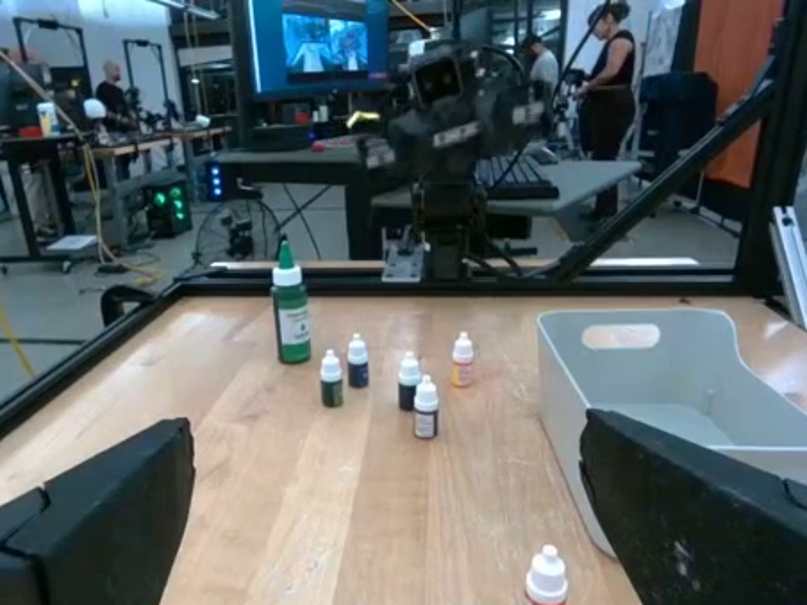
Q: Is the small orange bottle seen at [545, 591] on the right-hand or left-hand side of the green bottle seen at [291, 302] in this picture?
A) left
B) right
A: B
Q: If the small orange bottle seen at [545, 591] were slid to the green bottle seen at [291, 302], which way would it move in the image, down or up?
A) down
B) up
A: B
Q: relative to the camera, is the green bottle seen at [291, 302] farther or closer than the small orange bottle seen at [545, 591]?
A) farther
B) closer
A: A
